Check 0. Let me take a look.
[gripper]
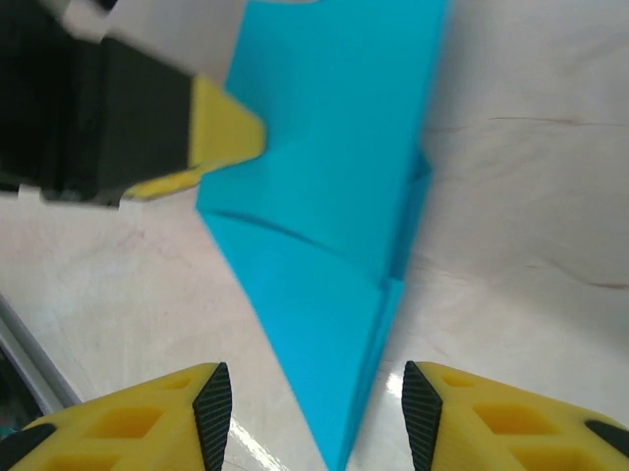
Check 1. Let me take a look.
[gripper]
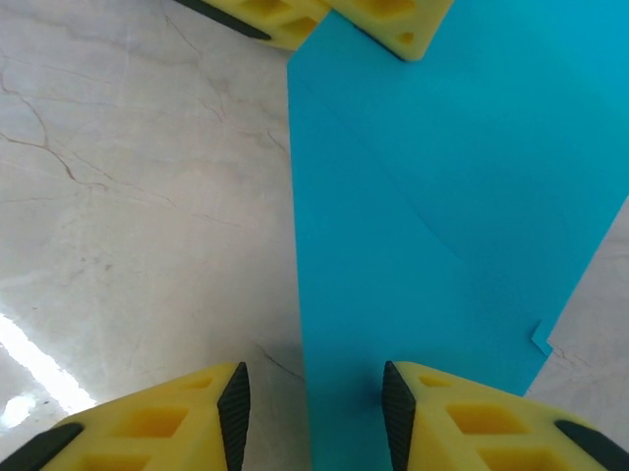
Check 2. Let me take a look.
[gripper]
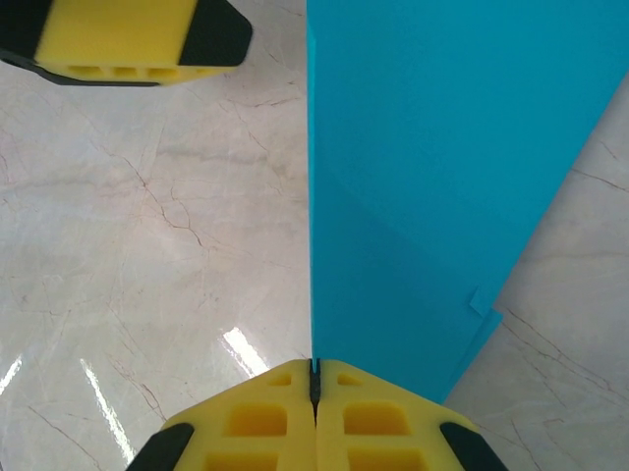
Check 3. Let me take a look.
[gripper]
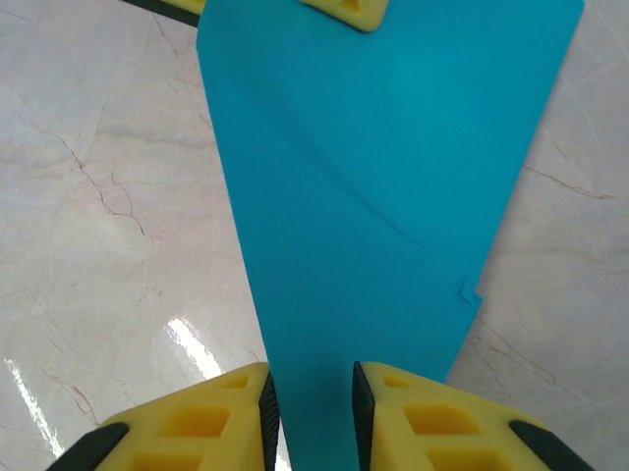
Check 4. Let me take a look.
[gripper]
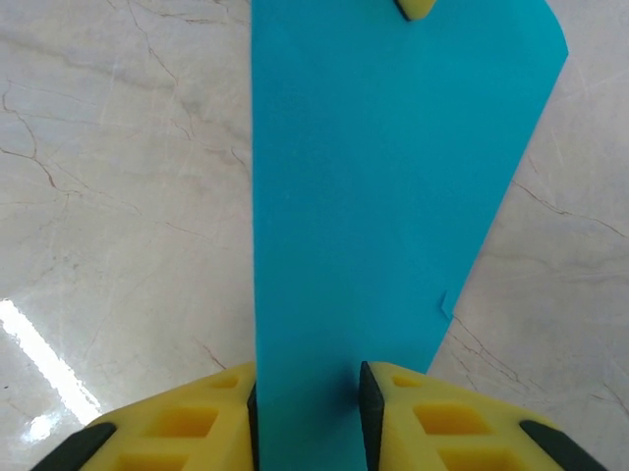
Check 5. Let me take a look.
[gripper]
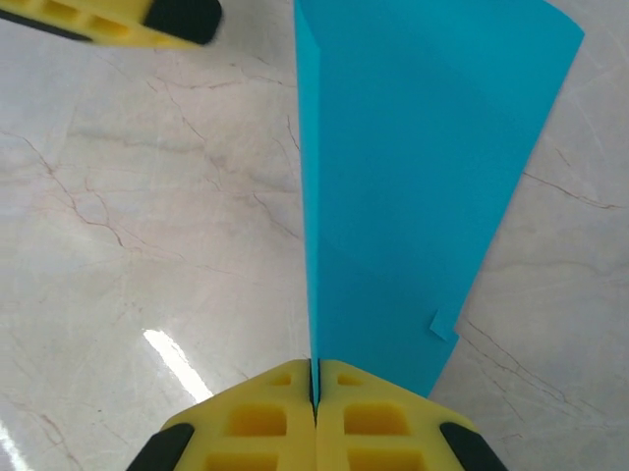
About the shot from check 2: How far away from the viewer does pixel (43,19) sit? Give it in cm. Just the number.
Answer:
11.3
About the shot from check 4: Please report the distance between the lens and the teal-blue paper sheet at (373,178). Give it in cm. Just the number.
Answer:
12.0
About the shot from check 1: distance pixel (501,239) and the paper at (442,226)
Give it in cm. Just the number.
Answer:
1.9
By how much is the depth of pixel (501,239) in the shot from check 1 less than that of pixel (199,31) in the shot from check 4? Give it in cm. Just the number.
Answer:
2.0
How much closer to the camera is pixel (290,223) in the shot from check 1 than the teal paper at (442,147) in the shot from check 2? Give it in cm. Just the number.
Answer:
2.1
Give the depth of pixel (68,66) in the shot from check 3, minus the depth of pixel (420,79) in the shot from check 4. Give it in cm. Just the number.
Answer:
6.9
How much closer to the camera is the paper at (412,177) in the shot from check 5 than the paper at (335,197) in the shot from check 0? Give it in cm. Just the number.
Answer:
3.8
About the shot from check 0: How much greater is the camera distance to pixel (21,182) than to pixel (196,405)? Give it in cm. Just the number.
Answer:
6.6
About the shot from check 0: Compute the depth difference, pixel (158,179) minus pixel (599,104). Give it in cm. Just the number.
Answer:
2.5
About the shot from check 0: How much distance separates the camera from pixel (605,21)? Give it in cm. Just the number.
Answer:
12.1
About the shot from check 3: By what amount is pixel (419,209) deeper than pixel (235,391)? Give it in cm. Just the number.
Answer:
4.9
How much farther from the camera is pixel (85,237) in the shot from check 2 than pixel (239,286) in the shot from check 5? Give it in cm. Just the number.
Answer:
7.5
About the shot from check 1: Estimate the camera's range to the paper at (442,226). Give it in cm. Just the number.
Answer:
10.8
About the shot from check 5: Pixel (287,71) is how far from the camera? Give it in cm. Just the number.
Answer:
14.6
